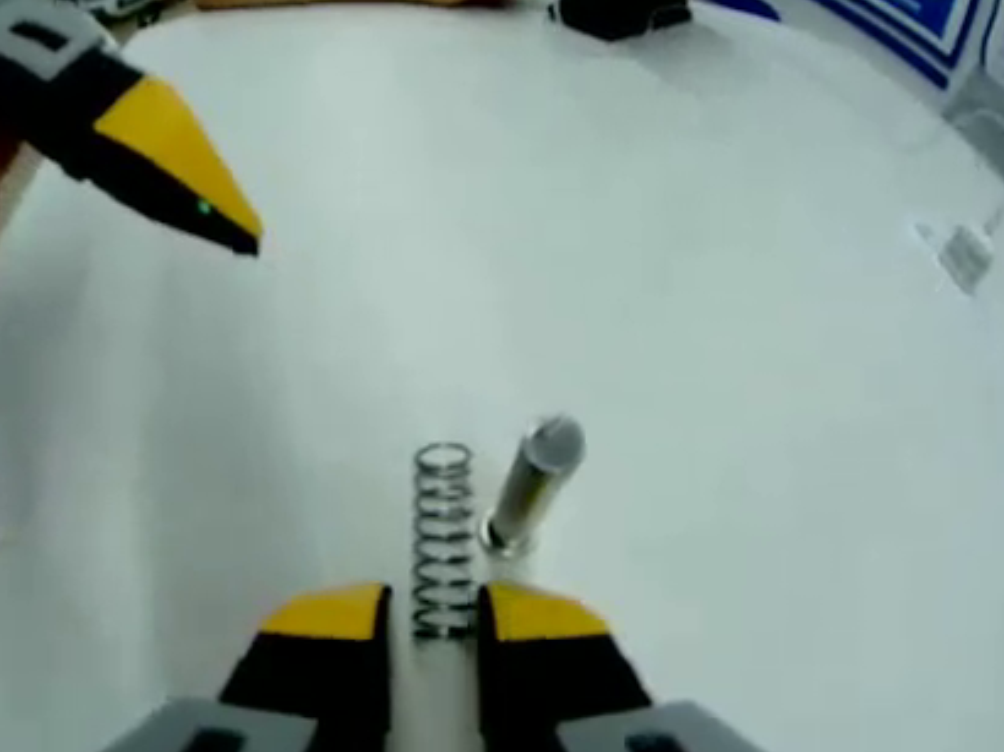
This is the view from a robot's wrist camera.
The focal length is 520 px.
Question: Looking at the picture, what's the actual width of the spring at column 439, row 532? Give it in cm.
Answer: About 1.7 cm, judging by the image.

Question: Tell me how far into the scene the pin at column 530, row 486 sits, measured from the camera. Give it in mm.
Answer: It's 91 mm away.

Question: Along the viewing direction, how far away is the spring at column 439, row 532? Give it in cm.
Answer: Maybe 13.0 cm.

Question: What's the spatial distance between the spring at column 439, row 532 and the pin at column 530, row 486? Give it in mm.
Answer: My estimate is 49 mm.

